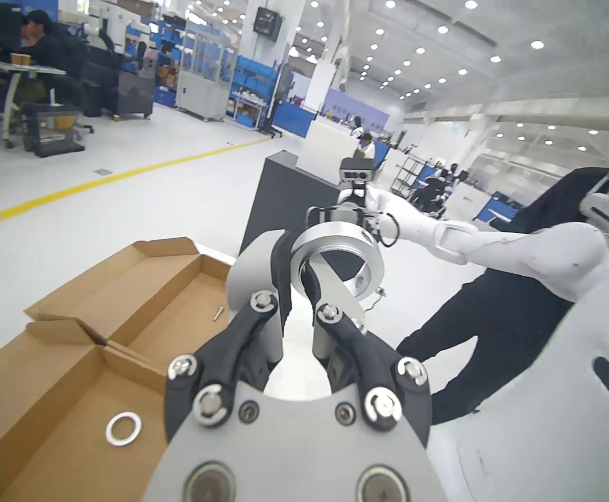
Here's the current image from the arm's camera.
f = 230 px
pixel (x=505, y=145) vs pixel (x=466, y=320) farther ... Pixel (x=505, y=145).
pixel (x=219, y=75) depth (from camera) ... 16.9 ft.
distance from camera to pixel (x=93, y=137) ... 8.4 ft.
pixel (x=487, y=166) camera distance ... 20.5 ft.
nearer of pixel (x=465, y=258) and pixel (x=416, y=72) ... Pixel (x=465, y=258).
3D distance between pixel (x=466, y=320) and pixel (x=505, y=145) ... 26.4 ft.
